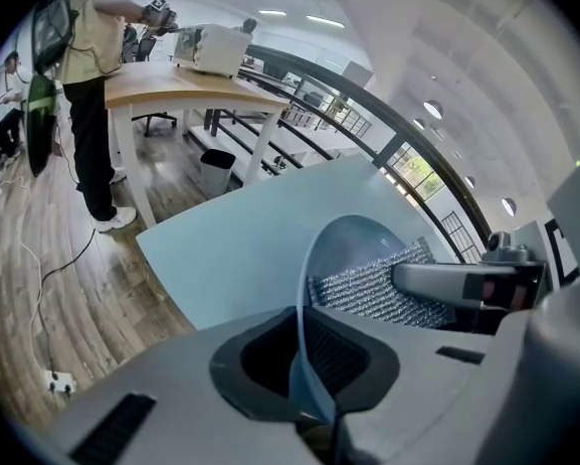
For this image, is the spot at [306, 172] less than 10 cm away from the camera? No
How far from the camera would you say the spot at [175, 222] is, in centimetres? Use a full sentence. The spot at [175, 222] is at a depth of 11.4 cm.
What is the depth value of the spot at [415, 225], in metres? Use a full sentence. Along the camera's viewing axis, the spot at [415, 225] is 0.422 m out.
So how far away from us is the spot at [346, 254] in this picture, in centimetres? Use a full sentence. From the lens, the spot at [346, 254] is about 17.2 cm away.
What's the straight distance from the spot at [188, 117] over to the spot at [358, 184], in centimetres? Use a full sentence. A string stretched from the spot at [188, 117] to the spot at [358, 184] would measure 183.1 cm.
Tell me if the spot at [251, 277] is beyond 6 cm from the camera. Yes
